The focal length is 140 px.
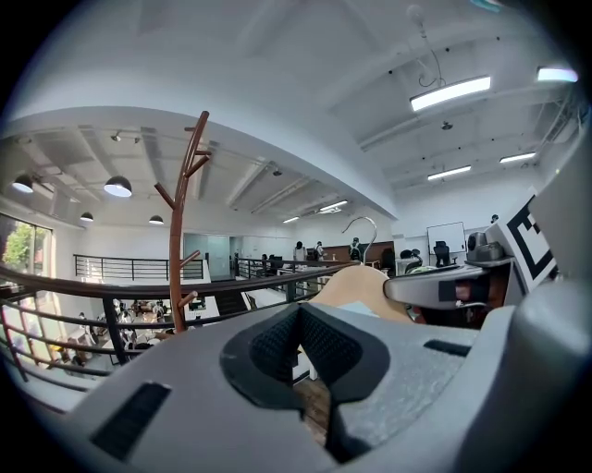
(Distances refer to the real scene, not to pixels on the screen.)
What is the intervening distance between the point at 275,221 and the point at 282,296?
3.656 m

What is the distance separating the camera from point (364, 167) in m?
2.684

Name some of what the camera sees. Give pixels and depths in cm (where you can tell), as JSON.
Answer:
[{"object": "hanger", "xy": [356, 286]}, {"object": "rack", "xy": [176, 241], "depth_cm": 33.1}]

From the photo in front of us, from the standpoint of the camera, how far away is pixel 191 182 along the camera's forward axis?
148.15 inches

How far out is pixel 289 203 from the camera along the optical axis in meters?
5.850

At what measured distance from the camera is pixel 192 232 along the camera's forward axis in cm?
468.7

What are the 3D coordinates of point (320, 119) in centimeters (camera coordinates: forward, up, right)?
(185.2, 185.0, 37.6)

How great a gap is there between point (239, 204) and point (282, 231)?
2261mm

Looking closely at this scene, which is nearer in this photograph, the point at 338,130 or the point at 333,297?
the point at 333,297

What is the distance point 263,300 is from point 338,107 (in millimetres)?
5367

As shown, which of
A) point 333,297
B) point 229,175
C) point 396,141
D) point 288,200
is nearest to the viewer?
point 333,297

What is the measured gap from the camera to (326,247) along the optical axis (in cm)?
581.8

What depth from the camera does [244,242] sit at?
20.034ft

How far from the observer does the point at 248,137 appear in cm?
104.2

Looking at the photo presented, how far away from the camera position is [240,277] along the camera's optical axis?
5.599 meters

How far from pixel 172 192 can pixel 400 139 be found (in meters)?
7.088

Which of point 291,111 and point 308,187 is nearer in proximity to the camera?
point 291,111

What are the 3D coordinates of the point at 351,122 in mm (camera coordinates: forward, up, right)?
(2283, 2291, 1118)
